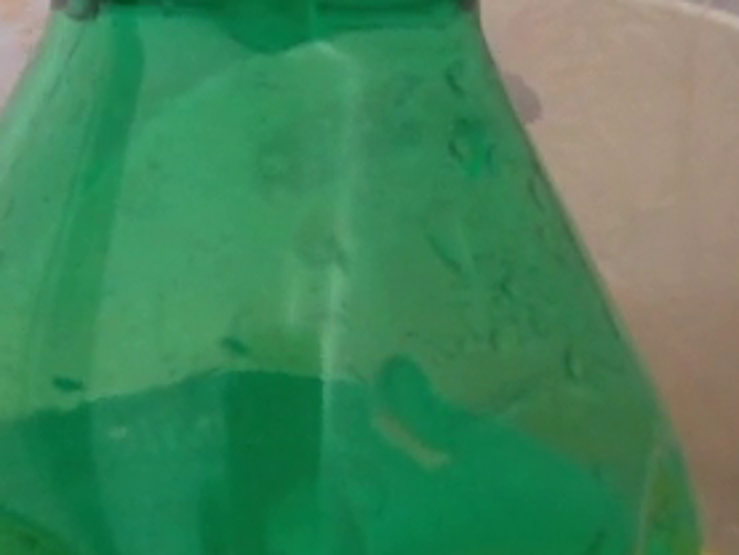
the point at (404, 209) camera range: 0.063m
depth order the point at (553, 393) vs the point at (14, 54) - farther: the point at (14, 54)
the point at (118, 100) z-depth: 0.063m
